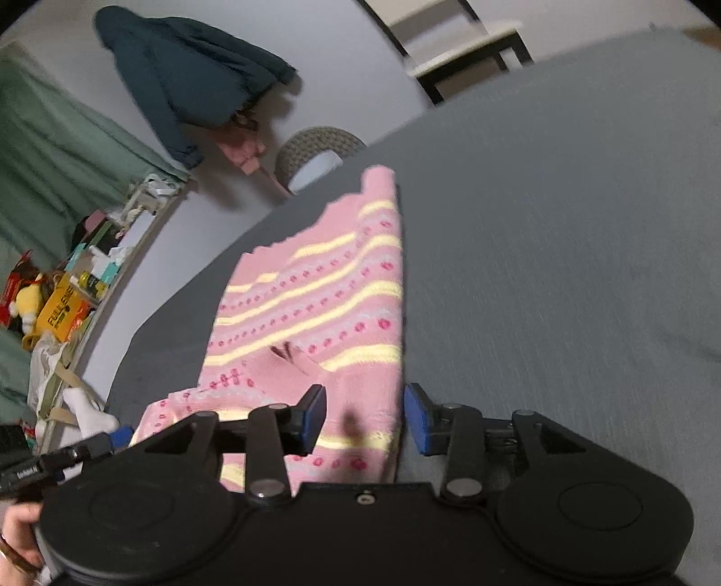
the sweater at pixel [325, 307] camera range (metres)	0.27
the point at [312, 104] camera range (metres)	1.34
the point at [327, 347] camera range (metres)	0.24
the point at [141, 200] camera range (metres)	1.08
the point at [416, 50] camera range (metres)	1.02
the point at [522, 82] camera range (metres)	0.30
